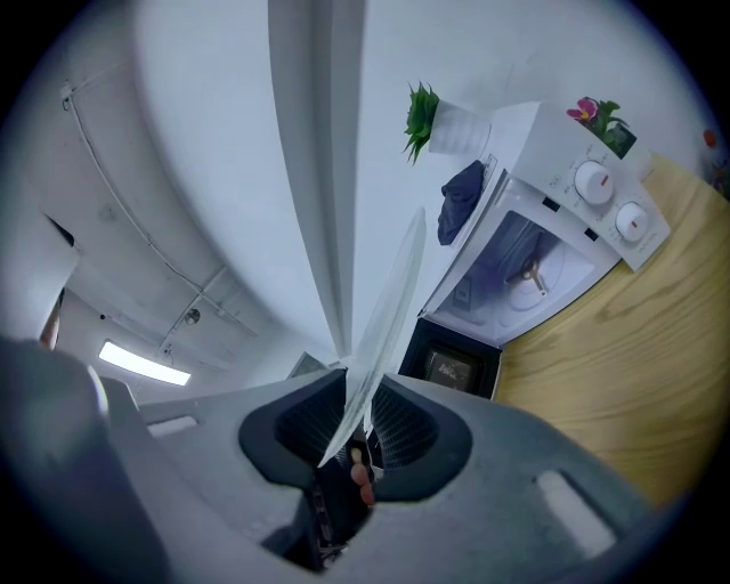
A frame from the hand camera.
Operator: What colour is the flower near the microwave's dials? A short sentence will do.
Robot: The flower is pink.
Operator: Which has more distance from the camera: the surface at column 353, row 148 or the surface at column 509, row 368?
Robot: surface at column 353, row 148
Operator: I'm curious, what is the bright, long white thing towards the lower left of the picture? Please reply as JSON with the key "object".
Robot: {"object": "ceiling light"}
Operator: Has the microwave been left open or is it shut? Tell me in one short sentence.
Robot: The microwave is open.
Operator: The surface at column 253, row 374 and the dark cloth at column 462, row 195: which one is nearer to the camera?
Robot: dark cloth at column 462, row 195
Operator: For this image, is the surface at column 238, row 316 less than 2000 millimeters away from the camera? (yes/no)
Robot: No.
Operator: Say whether the surface at column 215, row 280 is located less than 4200 millimeters from the camera that shot this. (yes/no)
Robot: Yes.
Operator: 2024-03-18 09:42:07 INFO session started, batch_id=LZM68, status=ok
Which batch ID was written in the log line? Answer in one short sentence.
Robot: The batch ID in the log is LZM68.
